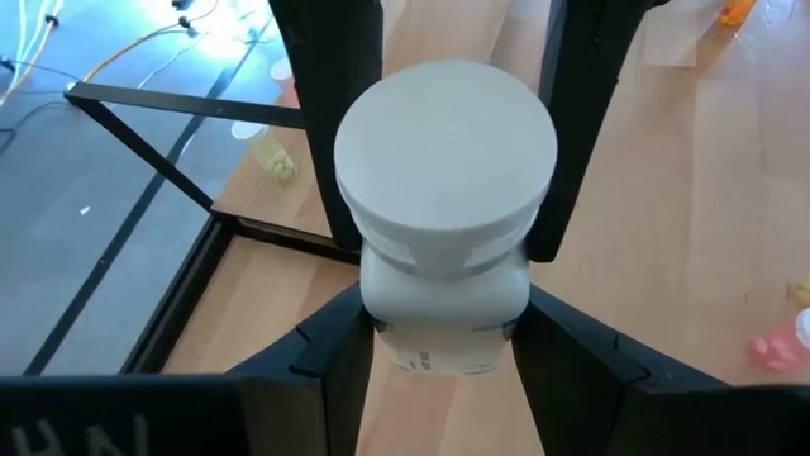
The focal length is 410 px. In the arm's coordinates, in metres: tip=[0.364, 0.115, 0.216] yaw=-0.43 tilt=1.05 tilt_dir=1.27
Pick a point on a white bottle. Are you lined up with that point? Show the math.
White bottle: at (446, 143)
Going straight down, the gripper lands at: (445, 302)
Gap right in the image ≈ 0.008 m
Gap up in the image ≈ -0.003 m
Image right, in the arm's axes = (cos(yaw), sin(yaw)) = (cos(-0.43), sin(-0.43)) = (0.909, -0.417)
Image up, in the arm's axes = (-sin(yaw), cos(yaw)) = (0.417, 0.909)
Move = gap right · image right + gap up · image up = 0.008 · (0.909, -0.417) + (-0.003) · (0.417, 0.909) = (0.006, -0.006) m
Goal = tip + move = (0.364, 0.115) + (0.006, -0.006) = (0.370, 0.109) m
Distance to move = √(0.006² + (-0.006)²) = 0.008 m
Lined up (within 0.02 m)? 0.008 < 0.02, so yes
